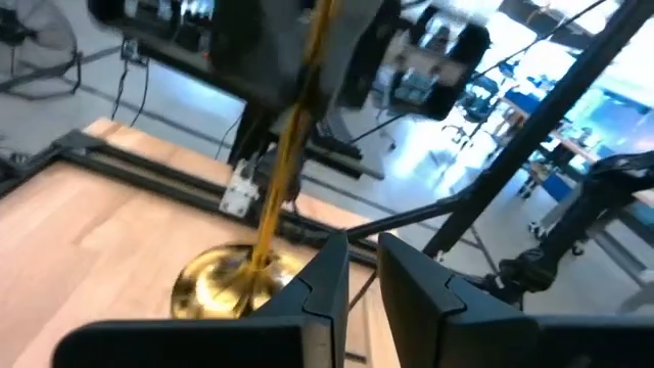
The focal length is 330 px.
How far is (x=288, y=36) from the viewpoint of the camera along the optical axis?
0.408 feet

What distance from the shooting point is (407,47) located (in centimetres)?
16.5

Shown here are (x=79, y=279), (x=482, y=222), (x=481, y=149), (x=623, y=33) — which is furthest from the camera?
(x=481, y=149)

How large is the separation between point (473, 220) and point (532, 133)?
0.19 m

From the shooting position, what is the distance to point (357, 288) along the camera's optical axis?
65.2cm

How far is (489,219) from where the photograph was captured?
3.46 meters

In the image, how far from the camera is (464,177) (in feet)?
13.14

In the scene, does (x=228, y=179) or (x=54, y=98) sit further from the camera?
(x=54, y=98)

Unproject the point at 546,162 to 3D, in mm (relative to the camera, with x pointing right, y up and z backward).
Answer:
(2712, 317, -4105)

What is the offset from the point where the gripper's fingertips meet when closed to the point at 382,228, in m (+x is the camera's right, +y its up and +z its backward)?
(0.096, -0.063, -0.551)

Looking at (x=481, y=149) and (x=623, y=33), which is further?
(x=481, y=149)

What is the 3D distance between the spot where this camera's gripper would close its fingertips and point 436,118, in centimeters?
11.9

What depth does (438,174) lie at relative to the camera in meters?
3.84

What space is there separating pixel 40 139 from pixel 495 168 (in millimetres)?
2142

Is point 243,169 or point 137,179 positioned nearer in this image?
point 137,179

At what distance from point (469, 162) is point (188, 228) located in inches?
167.20

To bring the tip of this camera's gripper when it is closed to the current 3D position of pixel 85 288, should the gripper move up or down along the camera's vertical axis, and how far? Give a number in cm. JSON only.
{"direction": "down", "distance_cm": 11.2}

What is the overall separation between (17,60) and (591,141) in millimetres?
5467

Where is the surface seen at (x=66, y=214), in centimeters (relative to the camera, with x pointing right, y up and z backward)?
(-39.8, -4.1, -49.6)

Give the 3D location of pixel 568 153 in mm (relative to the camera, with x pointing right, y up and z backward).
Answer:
(2827, 396, -3870)

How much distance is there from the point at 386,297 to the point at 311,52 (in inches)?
3.42

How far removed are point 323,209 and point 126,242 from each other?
0.42m

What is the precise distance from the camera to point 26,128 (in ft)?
5.69

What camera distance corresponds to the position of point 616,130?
12.658 ft

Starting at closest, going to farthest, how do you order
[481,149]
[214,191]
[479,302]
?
[479,302] < [214,191] < [481,149]

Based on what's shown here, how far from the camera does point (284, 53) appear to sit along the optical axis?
0.12 meters

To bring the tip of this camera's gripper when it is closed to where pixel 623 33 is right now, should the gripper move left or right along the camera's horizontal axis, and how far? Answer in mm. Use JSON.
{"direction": "right", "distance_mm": 411}
